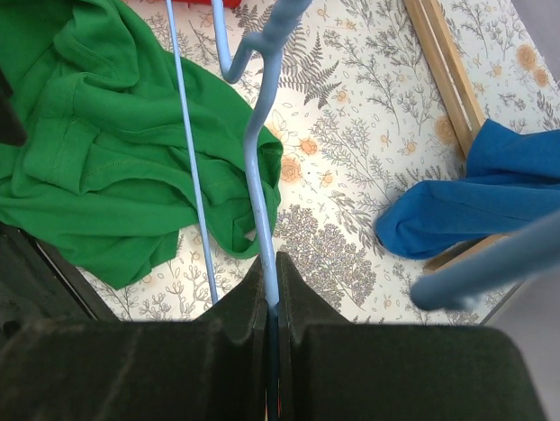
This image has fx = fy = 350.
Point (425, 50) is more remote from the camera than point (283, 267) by 35.7 cm.
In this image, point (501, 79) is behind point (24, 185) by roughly 21.6 cm.
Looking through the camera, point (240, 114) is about 38.4 cm away.
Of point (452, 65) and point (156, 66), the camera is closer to point (156, 66).
